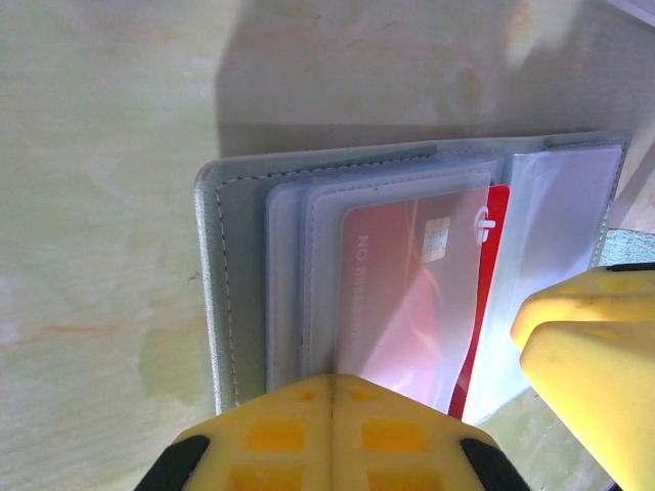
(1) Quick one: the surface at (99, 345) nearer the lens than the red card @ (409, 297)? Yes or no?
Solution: yes
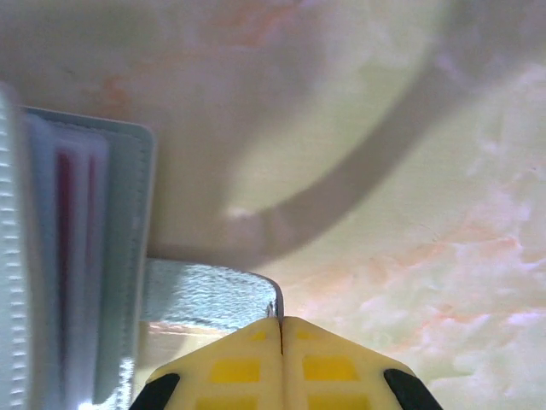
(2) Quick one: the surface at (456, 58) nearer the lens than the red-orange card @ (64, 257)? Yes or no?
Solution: no
